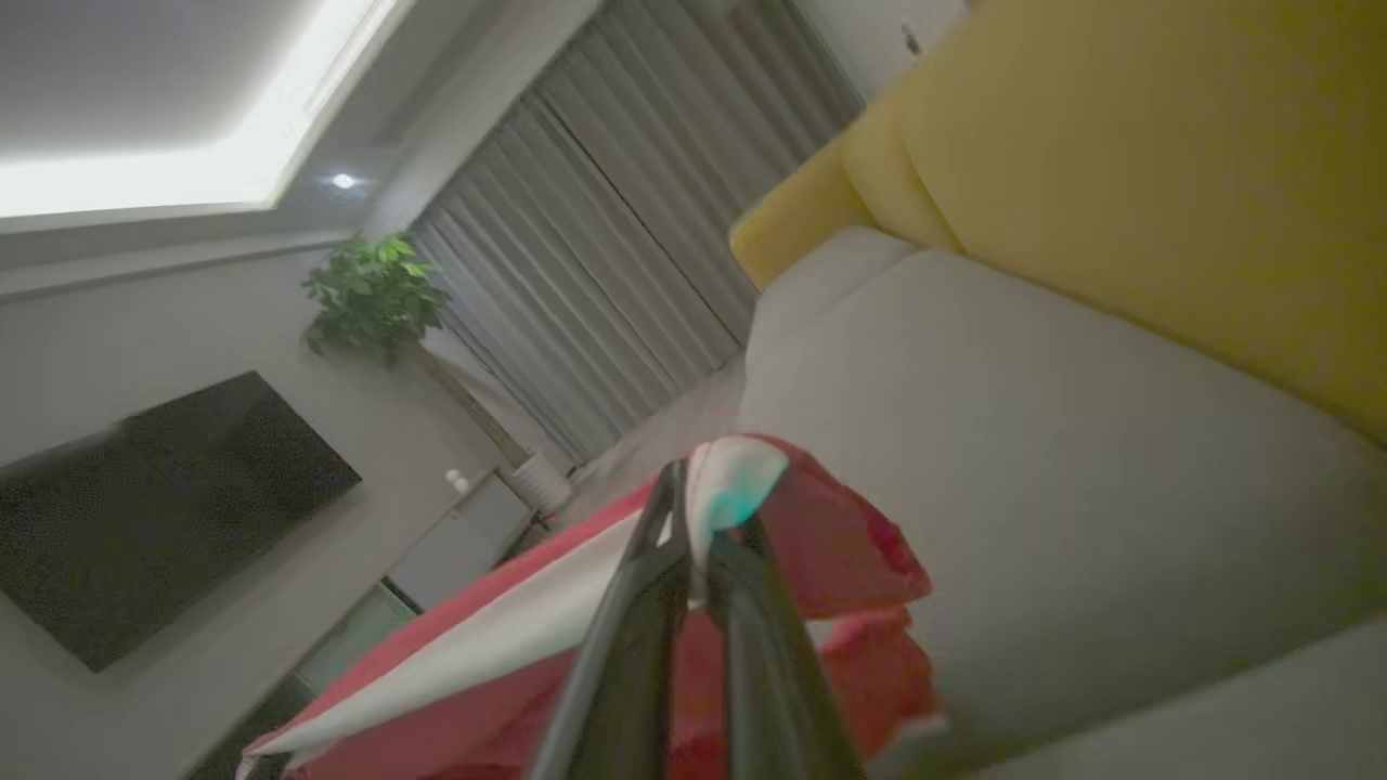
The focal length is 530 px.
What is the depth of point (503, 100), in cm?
315.0
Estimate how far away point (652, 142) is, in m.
3.229
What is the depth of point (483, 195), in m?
3.480
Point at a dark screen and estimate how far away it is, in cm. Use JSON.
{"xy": [164, 510], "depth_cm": 189.2}
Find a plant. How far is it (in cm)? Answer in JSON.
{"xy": [373, 294], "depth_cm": 296.5}
